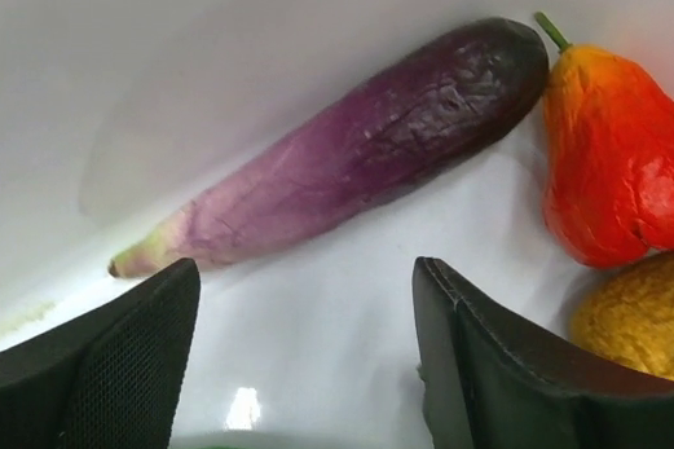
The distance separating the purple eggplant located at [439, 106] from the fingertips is 7 centimetres.
